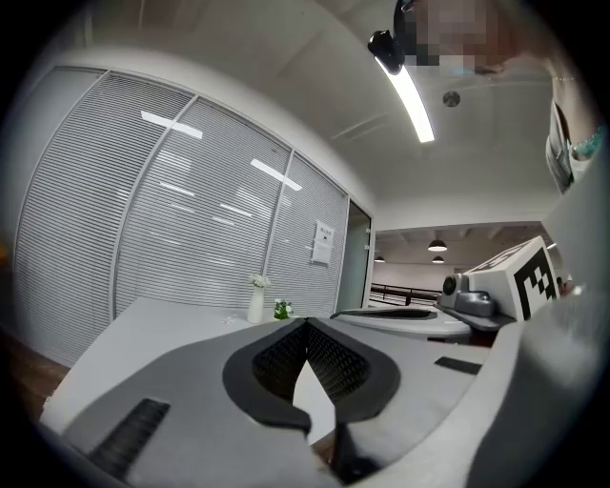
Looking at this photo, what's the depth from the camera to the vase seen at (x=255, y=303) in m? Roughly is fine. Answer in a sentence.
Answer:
I'd say 0.8 metres.
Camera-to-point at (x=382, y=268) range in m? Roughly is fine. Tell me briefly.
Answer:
Looks like 5.4 metres.
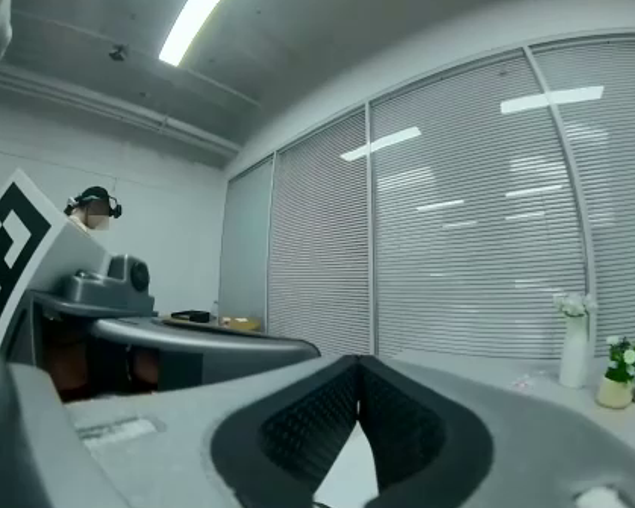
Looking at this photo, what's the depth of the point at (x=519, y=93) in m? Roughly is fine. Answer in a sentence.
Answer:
I'd say 0.8 metres.
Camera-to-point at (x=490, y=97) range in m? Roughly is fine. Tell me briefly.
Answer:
Looks like 0.9 metres.
